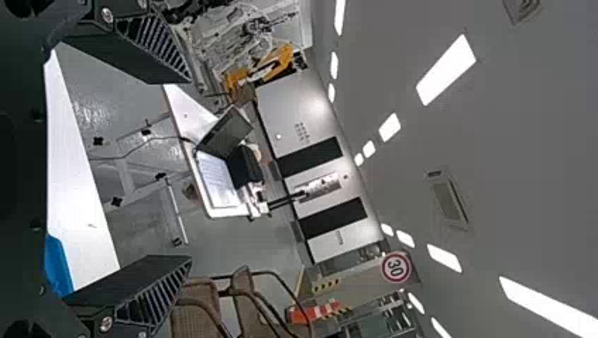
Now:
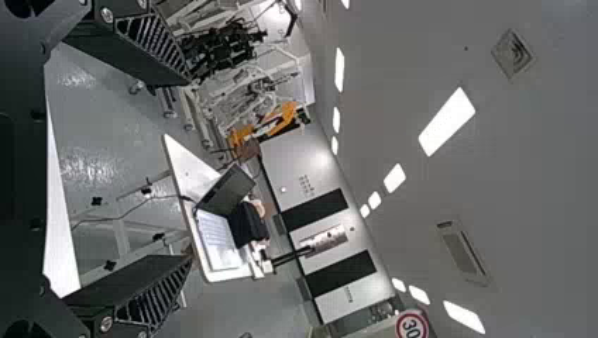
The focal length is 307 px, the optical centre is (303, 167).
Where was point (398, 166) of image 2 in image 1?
[394, 116]
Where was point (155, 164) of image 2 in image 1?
[154, 105]
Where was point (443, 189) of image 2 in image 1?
[436, 139]
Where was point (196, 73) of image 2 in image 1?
[187, 11]
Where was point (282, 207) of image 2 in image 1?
[277, 154]
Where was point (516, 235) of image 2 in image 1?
[501, 185]
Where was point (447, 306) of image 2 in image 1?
[430, 249]
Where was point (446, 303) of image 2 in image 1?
[429, 246]
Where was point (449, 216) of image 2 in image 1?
[439, 166]
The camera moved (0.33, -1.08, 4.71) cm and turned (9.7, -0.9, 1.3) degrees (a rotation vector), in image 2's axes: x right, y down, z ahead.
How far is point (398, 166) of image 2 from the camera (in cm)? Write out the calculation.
In image 1: (394, 116)
Lens distortion: small
Without the rotation = (394, 116) rotated by (-9.7, 0.9, -1.3) degrees = (397, 166)
Parallax in x = 397 - 398 = -1 px, too small to triangulate
Estimated depth ~ 497.2 cm
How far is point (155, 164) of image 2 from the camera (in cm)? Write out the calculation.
In image 1: (154, 105)
Lens distortion: small
Without the rotation = (154, 105) rotated by (-9.7, 0.9, -1.3) degrees = (162, 161)
Parallax in x = 162 - 155 = 7 px, too small to triangulate
Estimated depth ~ 279.3 cm
